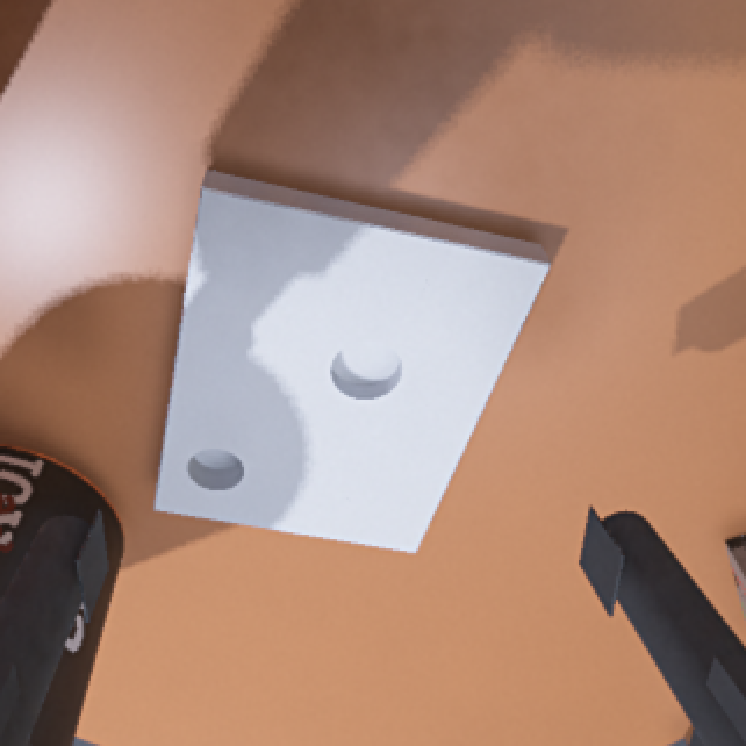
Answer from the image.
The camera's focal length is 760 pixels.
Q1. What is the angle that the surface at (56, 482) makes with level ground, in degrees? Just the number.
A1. 90

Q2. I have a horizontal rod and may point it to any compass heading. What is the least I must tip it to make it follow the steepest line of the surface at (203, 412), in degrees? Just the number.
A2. 0

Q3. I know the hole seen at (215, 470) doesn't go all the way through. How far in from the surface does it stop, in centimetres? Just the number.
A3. 0.8

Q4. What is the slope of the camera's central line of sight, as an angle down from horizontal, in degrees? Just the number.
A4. 55

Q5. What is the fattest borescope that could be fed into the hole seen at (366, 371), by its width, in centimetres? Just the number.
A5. 1.7

